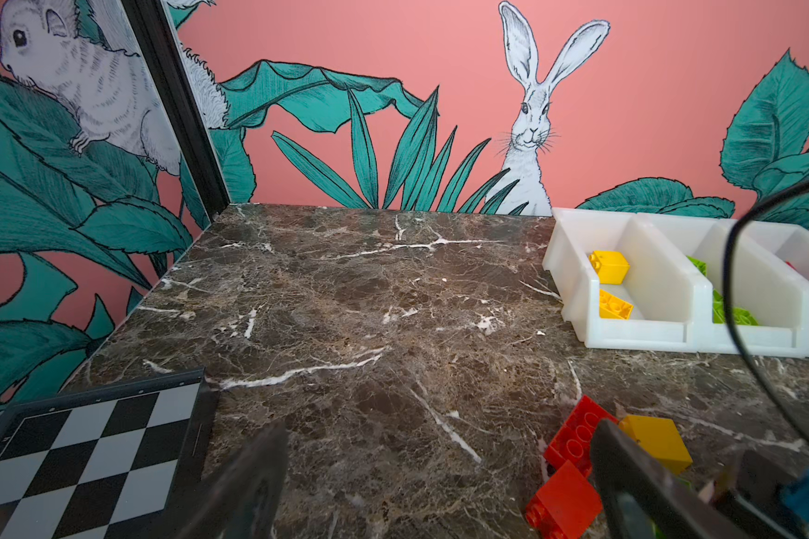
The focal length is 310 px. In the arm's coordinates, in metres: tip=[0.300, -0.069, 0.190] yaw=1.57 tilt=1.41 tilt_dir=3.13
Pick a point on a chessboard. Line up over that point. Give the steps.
Chessboard: at (96, 462)
Where the gripper would land: below the picture
Gap right in the picture ≈ -0.210 m
Gap up in the picture ≈ 0.044 m
Picture right, in the arm's axes = (cos(yaw), sin(yaw)) = (cos(1.57), sin(1.57)) = (0.001, 1.000)
Picture up, in the arm's axes = (-sin(yaw), cos(yaw)) = (-1.000, 0.001)
Move = gap right * picture right + gap up * picture up = -0.210 * (0.001, 1.000) + 0.044 * (-1.000, 0.001) = (-0.044, -0.210) m
Target = tip + move = (0.300, -0.069) + (-0.044, -0.210) = (0.256, -0.279) m
Length of the move = sqrt((-0.044)^2 + (-0.210)^2) = 0.215 m
Lined up to begin with (within 0.02 m)? 0.215 >= 0.02, so no
